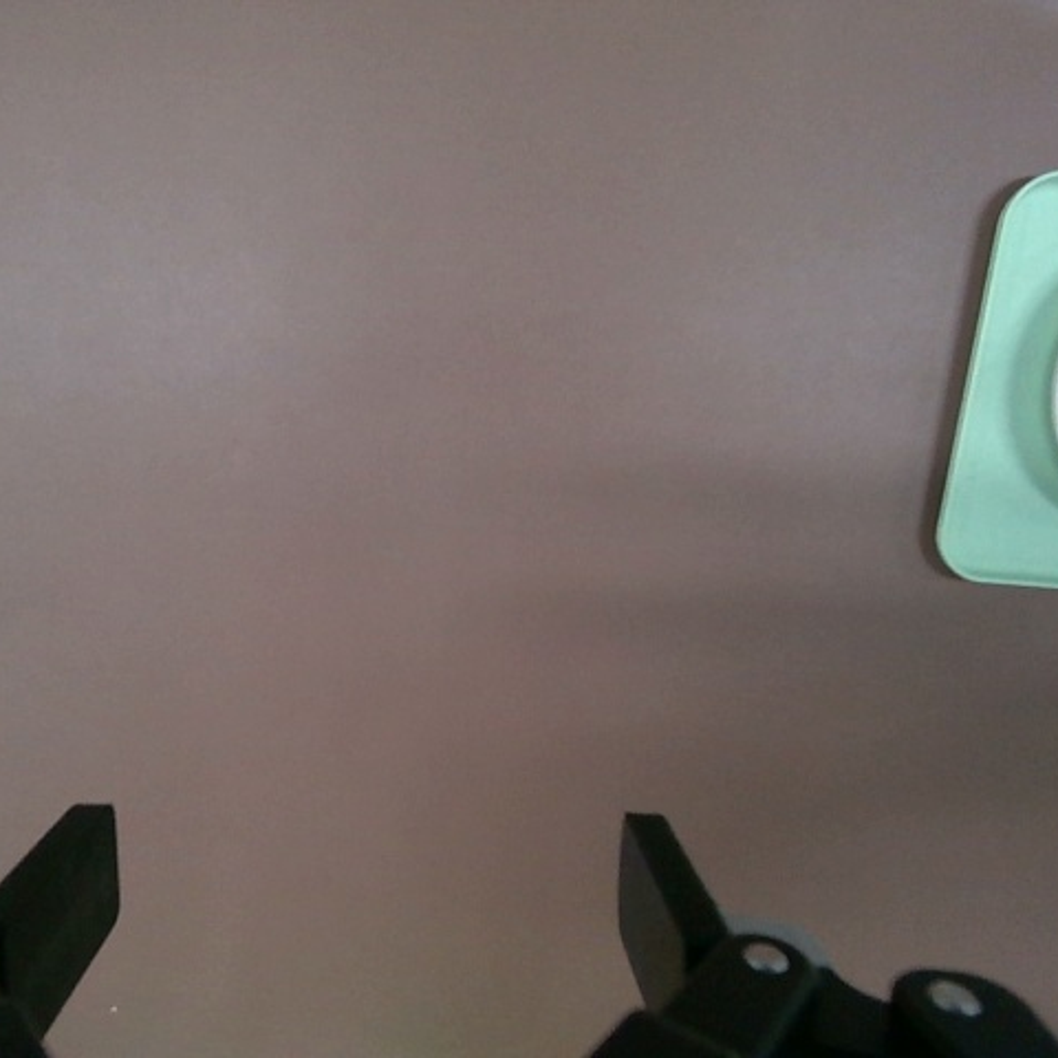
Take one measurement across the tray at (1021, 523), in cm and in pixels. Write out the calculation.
Actual size ~ 26.4 cm
Edges: (1029, 184), (1029, 585)
Size in pixels = 585 - 184 = 401 px
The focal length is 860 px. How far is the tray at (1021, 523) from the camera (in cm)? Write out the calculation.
Distance = focal length * actual size / size in pixels = 860 * 26.4 / 401 = 56.6 cm
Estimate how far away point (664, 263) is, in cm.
55.3
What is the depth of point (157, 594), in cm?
58.6
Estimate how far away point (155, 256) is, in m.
0.55
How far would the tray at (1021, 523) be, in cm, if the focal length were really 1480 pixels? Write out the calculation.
Distance = focal length * actual size / size in pixels = 1480 * 26.4 / 401 = 97.4 cm
